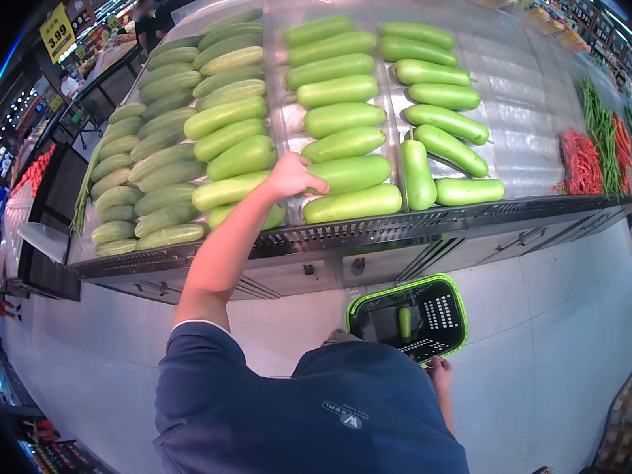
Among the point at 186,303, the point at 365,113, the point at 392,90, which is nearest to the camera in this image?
the point at 186,303

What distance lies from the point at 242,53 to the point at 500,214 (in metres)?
0.892

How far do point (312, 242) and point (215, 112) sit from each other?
1.403 ft

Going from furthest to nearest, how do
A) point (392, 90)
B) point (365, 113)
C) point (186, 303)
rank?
point (392, 90) → point (365, 113) → point (186, 303)

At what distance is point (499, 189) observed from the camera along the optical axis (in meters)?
0.497

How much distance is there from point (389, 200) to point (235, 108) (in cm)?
42.8

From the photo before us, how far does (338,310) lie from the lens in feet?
4.480

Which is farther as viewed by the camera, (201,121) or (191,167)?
(191,167)

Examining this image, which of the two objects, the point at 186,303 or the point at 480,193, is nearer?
the point at 186,303

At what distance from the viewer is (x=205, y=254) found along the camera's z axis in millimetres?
341

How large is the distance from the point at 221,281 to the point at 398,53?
66.3 cm

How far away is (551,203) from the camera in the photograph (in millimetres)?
548

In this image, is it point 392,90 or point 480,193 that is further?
point 392,90

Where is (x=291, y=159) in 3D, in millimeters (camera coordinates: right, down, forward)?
(-44, -138, 414)

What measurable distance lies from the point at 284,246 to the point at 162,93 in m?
0.610

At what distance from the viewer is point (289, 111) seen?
1.888 feet

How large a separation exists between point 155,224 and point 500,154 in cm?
103.8

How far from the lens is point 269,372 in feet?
4.257

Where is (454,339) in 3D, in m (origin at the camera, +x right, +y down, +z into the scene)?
(0.676, 0.505, 0.971)

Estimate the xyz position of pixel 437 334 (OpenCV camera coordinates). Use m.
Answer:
(0.675, 0.546, 1.150)

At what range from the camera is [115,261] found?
62.5cm

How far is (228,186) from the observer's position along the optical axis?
0.527m

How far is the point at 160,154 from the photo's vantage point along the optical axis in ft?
1.852
